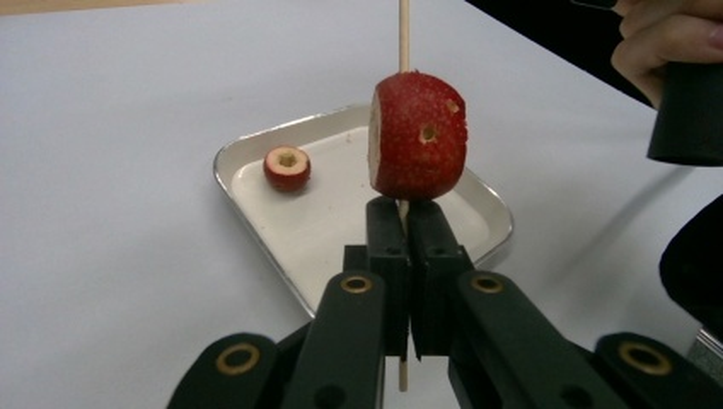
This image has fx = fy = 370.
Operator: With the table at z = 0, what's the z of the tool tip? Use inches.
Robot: 3.6 inches.
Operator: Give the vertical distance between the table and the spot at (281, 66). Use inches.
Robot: 0.0 inches.
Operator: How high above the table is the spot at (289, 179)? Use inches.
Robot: 0.7 inches.
